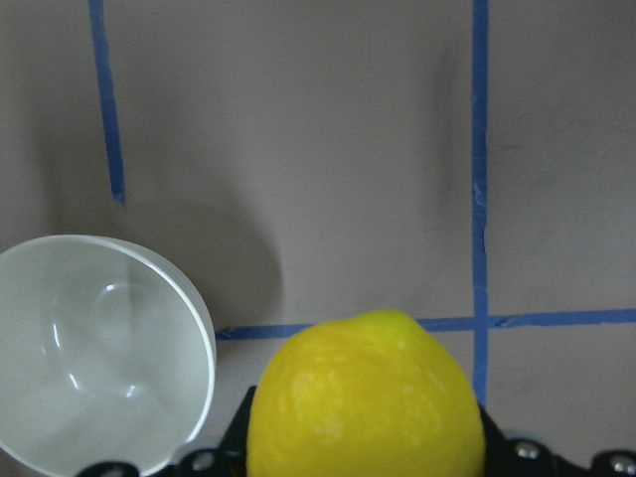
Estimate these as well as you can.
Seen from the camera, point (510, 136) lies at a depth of 30.4 cm.
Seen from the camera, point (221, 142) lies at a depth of 31.0 cm.
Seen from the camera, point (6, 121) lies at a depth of 31.1 cm.
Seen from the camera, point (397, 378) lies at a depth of 12.2 cm.
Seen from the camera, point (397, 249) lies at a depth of 32.1 cm.
